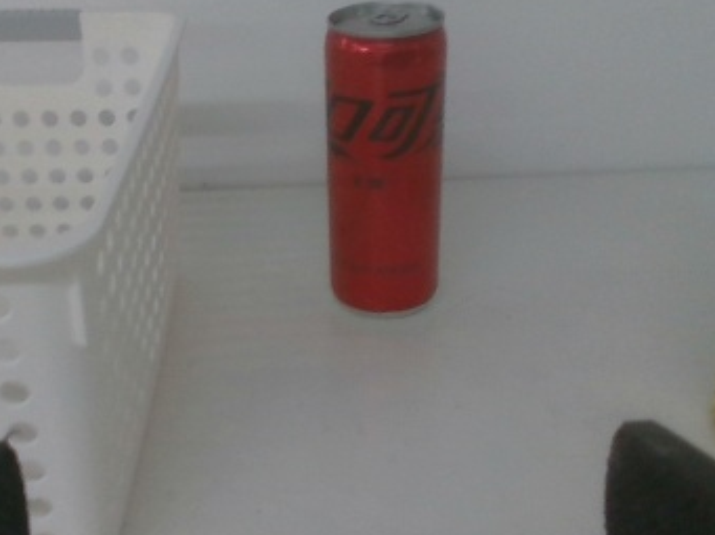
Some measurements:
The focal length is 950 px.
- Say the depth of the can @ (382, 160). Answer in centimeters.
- 43.7 centimeters
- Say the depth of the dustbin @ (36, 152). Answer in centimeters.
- 49.4 centimeters
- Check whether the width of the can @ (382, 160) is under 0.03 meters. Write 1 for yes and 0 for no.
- 0
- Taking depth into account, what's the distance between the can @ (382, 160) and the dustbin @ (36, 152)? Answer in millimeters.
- 183 millimeters
